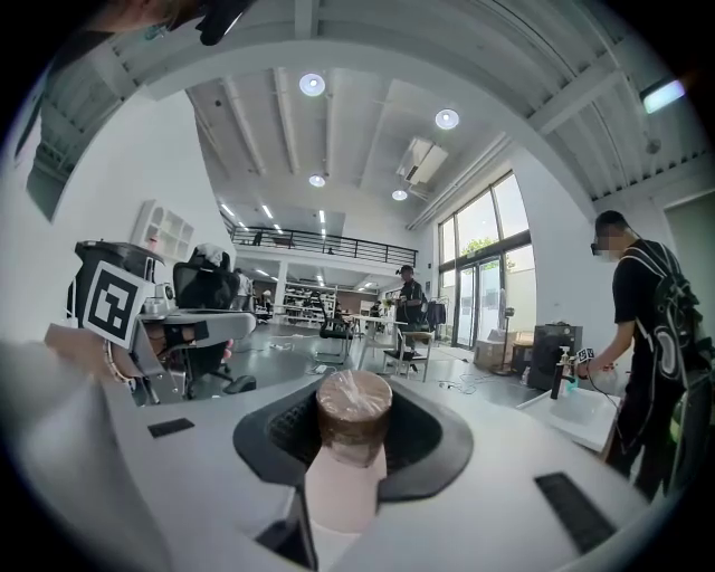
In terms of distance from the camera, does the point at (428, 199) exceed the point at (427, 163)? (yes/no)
yes
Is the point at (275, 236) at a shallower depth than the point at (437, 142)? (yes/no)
no
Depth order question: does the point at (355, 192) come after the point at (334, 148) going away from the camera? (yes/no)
yes
